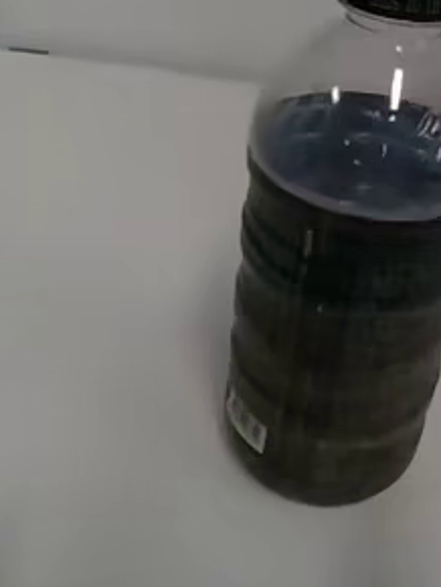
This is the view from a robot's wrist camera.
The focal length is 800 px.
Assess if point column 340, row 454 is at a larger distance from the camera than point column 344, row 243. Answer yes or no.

Yes

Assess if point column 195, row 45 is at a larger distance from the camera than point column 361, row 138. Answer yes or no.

Yes

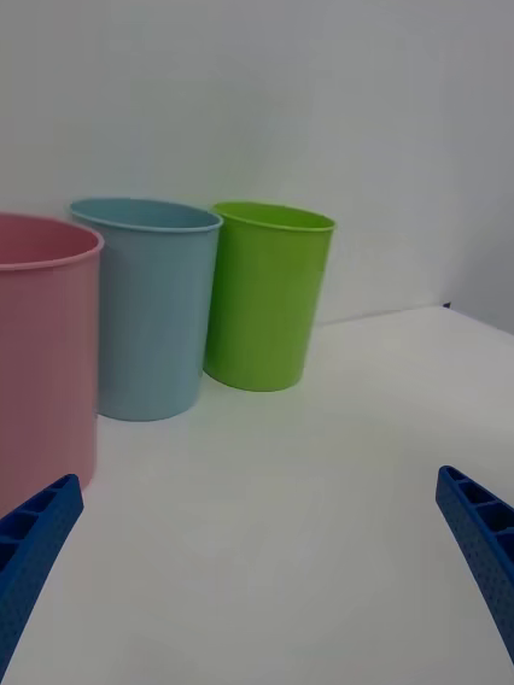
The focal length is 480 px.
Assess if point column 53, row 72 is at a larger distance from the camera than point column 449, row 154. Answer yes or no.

No

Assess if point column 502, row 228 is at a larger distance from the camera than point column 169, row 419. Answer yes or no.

Yes

